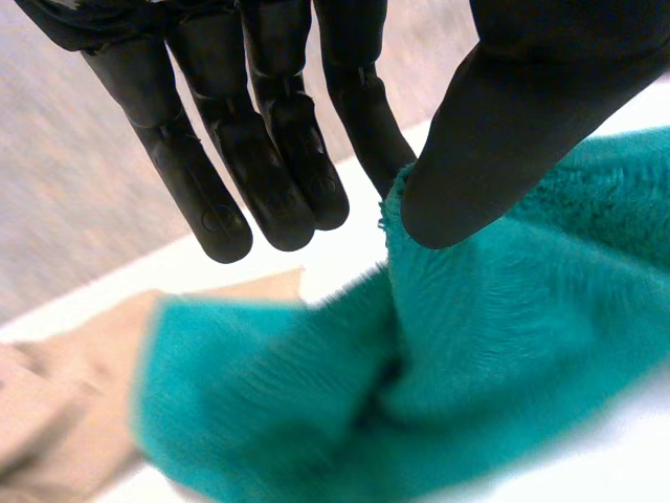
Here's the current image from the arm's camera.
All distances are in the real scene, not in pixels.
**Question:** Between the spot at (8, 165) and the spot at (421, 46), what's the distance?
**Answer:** 660 millimeters

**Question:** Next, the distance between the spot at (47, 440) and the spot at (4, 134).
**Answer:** 448 millimeters

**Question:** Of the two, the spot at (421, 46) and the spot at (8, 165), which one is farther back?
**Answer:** the spot at (421, 46)

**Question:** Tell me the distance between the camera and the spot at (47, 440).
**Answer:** 262 millimeters

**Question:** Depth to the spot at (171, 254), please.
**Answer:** 617 millimeters

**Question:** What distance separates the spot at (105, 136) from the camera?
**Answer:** 569 millimeters

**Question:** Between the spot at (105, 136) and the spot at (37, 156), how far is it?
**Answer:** 88 millimeters

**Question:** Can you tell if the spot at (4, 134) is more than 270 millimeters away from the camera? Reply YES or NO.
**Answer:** YES

